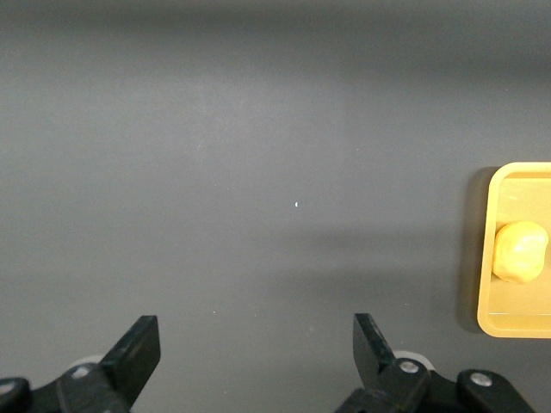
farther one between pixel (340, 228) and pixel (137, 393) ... pixel (340, 228)
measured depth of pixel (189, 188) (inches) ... 20
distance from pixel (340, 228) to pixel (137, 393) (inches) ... 16
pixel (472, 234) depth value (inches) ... 20
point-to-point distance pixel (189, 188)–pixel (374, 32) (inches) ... 14
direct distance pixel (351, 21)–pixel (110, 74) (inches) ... 14
